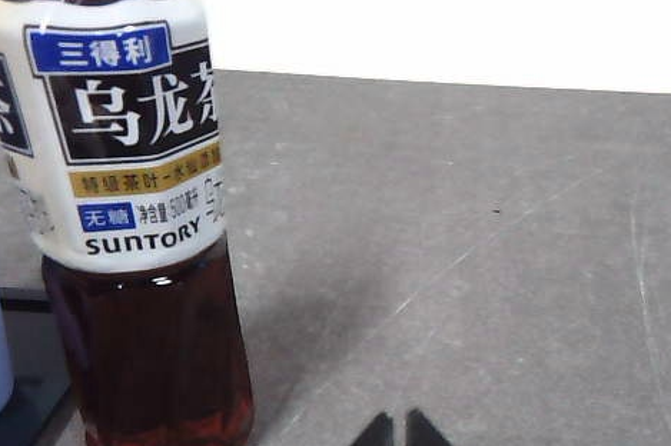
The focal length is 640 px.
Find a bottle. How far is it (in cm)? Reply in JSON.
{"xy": [90, 36], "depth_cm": 15.5}
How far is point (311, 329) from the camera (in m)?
0.33
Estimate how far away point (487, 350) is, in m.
0.33
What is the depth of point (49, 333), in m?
0.32
